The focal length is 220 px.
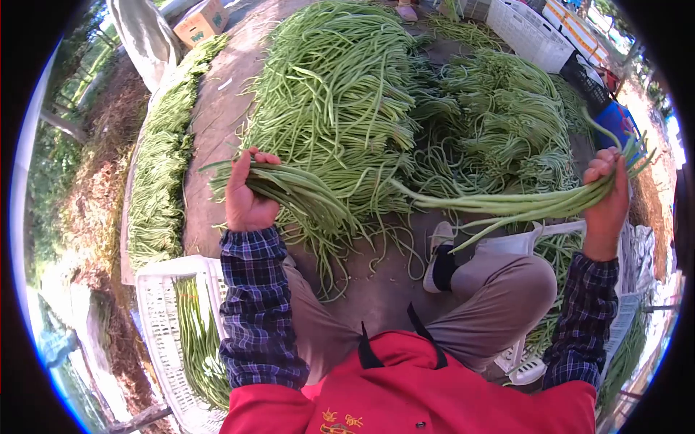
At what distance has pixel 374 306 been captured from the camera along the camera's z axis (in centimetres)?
71.5

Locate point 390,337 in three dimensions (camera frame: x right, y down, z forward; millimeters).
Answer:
(77, 230, 383)

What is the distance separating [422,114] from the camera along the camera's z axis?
0.78 metres

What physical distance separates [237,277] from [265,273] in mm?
38

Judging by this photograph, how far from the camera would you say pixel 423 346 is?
354mm

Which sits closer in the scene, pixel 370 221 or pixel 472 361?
pixel 472 361

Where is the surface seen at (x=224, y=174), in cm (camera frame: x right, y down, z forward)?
(-18.2, -6.5, 28.0)

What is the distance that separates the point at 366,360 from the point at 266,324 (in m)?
0.20

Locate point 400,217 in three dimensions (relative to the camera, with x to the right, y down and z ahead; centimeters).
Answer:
(17.1, -0.4, 75.4)

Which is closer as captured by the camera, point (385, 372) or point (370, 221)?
point (385, 372)

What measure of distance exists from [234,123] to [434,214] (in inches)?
40.61

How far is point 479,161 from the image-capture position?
2.505 feet

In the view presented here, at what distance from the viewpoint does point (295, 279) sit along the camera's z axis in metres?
0.37

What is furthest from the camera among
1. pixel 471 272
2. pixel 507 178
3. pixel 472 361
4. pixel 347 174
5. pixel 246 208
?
pixel 507 178

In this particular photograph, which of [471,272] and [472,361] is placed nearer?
[472,361]

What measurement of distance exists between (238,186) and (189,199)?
921mm

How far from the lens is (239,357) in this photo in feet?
0.78

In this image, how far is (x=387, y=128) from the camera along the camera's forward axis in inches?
23.96

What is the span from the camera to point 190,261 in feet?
1.99

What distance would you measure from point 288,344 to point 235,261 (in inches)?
5.36

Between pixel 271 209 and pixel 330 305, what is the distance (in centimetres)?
55.2

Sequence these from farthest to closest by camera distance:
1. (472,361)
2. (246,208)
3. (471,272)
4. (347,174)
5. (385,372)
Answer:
(347,174) > (471,272) > (472,361) > (385,372) > (246,208)

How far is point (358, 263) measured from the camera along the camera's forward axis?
2.419ft
